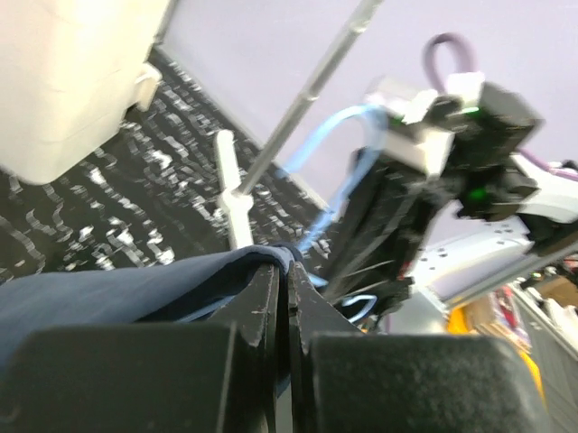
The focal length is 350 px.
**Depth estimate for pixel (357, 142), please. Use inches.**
Pixel (357, 142) sits about 32.3 in away.

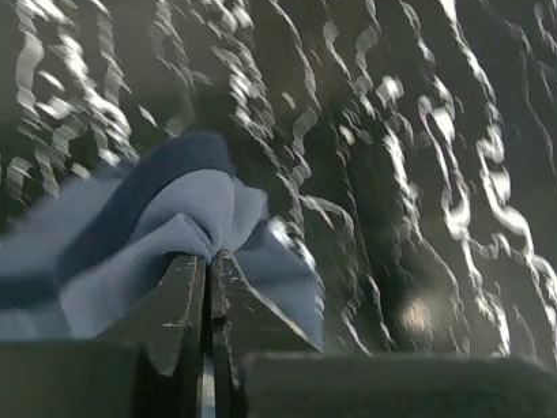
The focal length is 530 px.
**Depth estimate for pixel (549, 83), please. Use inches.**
Pixel (549, 83) sits about 17.9 in away.

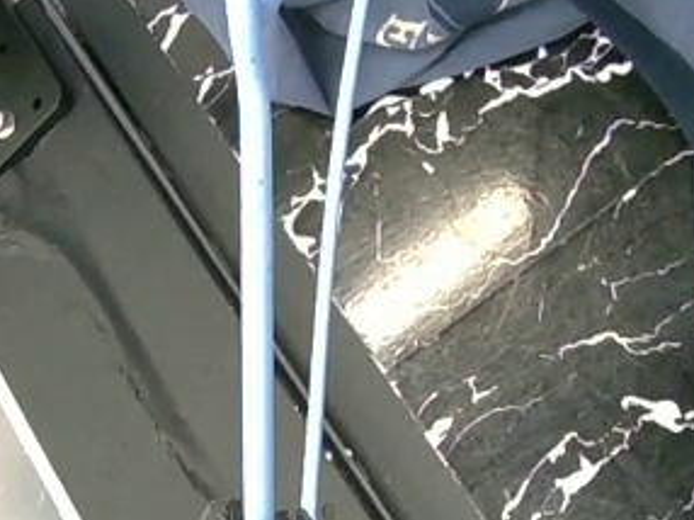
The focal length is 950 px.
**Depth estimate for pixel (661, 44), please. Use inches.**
Pixel (661, 44) sits about 13.6 in away.

